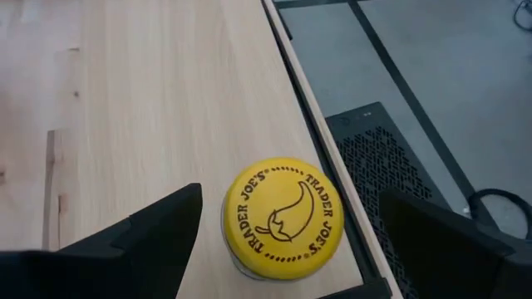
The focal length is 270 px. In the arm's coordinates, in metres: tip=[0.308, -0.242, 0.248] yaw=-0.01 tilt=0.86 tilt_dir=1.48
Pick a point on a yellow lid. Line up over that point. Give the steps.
Yellow lid: at (283, 217)
Spot straight below the gripper: (293, 197)
Error right in the image: about -0.004 m
Error up in the image: about -0.008 m
Image right, in the arm's axes = (cos(yaw), sin(yaw)) = (cos(-0.01), sin(-0.01)) = (1.000, -0.010)
Image up, in the arm's axes = (-sin(yaw), cos(yaw)) = (0.010, 1.000)
Move = error right * image right + error up * image up = -0.004 * (1.000, -0.010) + (-0.008) * (0.010, 1.000) = (-0.004, -0.008) m
Target = tip + move = (0.308, -0.242) + (-0.004, -0.008) = (0.304, -0.250) m
Distance to move = sqrt((-0.004)^2 + (-0.008)^2) = 0.009 m
Already lined up (within 0.02 m)? 0.009 < 0.02, so yes
